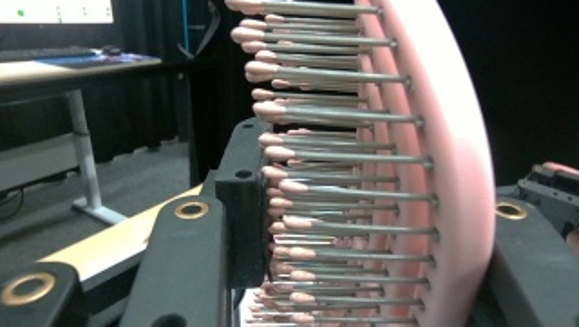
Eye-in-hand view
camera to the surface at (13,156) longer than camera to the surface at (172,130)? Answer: no
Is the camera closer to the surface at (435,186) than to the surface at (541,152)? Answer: yes
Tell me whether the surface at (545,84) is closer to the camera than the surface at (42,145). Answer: yes
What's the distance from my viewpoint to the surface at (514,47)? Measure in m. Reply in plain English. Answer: From where the picture was taken, the surface at (514,47) is about 0.978 m away.
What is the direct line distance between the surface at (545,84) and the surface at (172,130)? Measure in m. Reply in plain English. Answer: The Euclidean distance from the surface at (545,84) to the surface at (172,130) measures 2.267 m.
